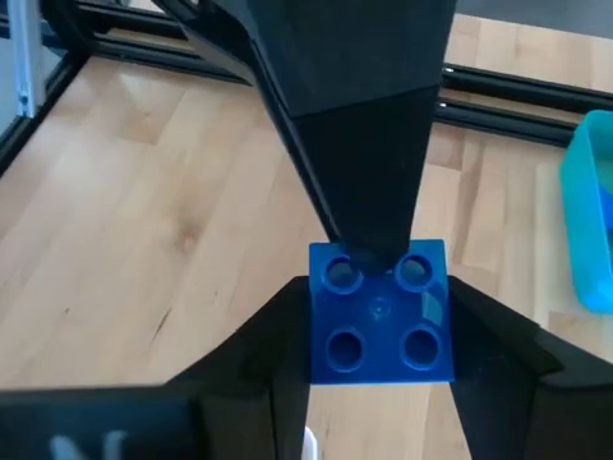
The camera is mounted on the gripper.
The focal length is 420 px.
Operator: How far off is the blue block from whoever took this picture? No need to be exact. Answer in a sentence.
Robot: It's about 9 cm away.
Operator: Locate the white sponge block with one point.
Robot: I can't spot any white sponge block.
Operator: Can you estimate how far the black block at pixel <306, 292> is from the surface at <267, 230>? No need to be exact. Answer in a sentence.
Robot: No black block in view, so I can't say.
